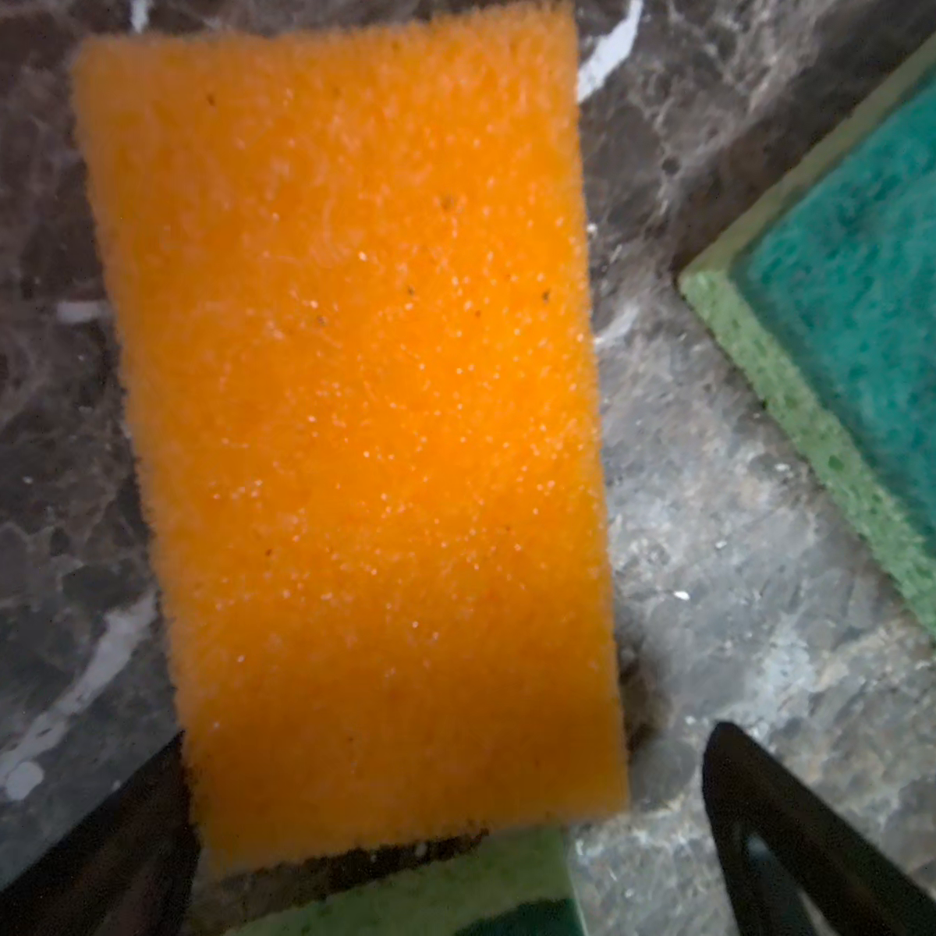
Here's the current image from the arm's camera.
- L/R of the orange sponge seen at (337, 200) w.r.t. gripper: Left
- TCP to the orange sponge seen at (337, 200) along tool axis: 2.2 centimetres
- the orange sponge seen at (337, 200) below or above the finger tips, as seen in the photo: Above
